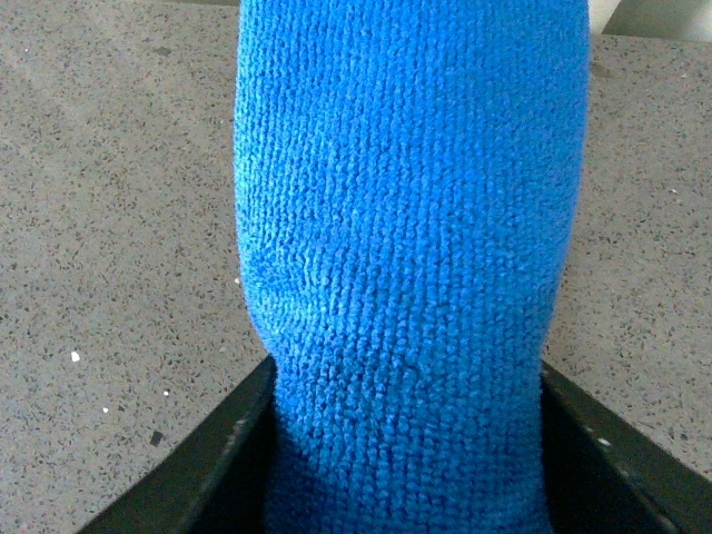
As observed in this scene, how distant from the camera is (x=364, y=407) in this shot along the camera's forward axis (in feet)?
0.234

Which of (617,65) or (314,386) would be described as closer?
(314,386)

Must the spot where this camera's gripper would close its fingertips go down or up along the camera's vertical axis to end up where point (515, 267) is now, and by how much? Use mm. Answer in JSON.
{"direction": "up", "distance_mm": 22}

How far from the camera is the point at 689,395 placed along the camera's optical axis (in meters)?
0.220

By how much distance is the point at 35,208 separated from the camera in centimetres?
28.2

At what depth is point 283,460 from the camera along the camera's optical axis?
77 millimetres

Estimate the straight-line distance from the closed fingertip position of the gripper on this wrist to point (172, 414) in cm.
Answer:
18.2

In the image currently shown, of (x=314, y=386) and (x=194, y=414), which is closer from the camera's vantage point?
(x=314, y=386)

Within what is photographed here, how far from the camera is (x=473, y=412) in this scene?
72mm

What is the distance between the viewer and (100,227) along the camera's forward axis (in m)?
0.274

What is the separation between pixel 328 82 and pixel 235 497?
0.074m

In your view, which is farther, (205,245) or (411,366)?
(205,245)

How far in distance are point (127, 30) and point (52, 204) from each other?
13.8 centimetres

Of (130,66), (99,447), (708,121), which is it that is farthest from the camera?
(130,66)

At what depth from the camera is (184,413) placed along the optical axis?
9.36 inches

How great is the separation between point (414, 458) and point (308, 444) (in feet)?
0.058

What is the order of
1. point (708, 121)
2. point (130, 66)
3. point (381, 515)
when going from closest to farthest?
point (381, 515)
point (708, 121)
point (130, 66)

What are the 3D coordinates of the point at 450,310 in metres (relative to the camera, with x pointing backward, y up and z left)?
(-0.073, -0.006, -0.015)

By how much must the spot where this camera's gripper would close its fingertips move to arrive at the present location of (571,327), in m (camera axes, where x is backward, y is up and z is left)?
(-0.133, -0.007, -0.106)

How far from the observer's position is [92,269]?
26.6 cm

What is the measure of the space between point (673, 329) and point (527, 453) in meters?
0.205

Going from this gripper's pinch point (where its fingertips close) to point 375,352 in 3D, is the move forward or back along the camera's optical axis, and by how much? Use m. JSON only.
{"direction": "back", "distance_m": 0.030}

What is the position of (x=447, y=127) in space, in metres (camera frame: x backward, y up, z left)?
(-0.080, 0.026, -0.017)

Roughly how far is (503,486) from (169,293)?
0.228 m

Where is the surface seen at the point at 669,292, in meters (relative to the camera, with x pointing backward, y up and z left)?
(-0.235, -0.010, -0.168)

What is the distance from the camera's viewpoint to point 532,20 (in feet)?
0.291

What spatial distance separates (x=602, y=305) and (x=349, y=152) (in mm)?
208
